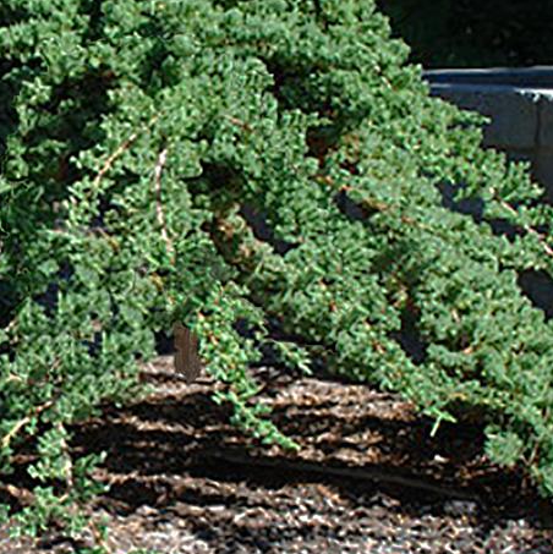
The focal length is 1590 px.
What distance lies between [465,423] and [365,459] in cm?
28

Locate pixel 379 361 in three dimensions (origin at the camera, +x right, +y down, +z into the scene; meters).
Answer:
(0.20, 0.16, 3.07)

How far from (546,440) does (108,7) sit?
49.0 inches

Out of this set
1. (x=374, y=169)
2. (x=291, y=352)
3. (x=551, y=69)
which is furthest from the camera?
(x=551, y=69)

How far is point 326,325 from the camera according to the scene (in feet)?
10.3

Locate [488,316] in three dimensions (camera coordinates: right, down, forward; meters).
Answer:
(0.44, 0.08, 3.35)

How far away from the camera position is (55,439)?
2.82 meters

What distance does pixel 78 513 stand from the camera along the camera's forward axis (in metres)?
3.01

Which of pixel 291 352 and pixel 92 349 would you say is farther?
pixel 92 349

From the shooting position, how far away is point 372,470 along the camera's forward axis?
3718mm

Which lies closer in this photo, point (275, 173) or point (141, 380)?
point (275, 173)

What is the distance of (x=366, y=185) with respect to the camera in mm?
3262

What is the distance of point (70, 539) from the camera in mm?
3276

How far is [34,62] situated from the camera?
124 inches

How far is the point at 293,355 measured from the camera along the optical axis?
283cm

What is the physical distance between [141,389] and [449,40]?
22.5 ft

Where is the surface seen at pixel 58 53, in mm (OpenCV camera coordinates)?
(-420, -432, 3050)

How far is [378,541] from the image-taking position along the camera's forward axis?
132 inches

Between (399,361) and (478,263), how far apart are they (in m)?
0.49

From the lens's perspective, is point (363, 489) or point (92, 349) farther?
point (92, 349)

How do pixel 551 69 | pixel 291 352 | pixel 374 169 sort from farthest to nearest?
pixel 551 69
pixel 374 169
pixel 291 352

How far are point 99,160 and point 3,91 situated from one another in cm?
44

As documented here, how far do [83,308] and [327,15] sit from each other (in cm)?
98
